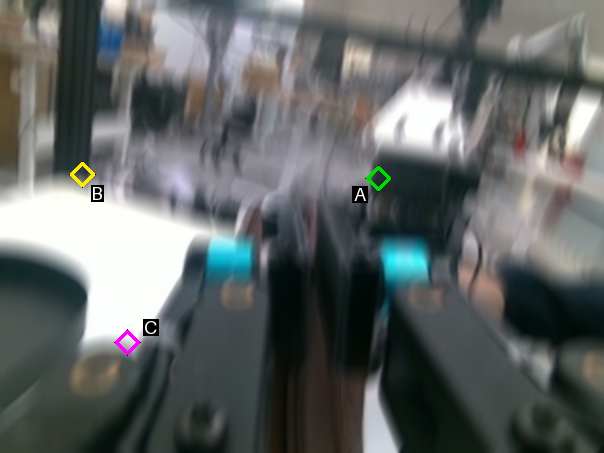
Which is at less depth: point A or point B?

Point A

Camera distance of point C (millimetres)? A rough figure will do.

313mm

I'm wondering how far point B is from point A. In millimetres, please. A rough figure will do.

1258mm

